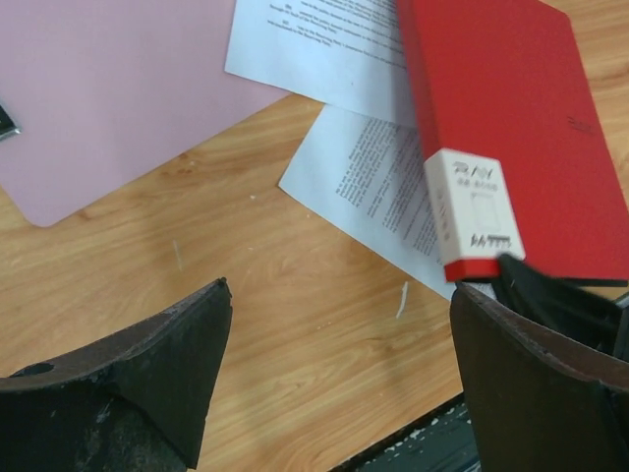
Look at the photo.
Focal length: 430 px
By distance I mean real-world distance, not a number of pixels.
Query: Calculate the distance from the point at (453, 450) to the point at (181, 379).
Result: 0.377m
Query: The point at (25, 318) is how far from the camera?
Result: 0.285m
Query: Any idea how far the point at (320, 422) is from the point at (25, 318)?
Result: 0.228m
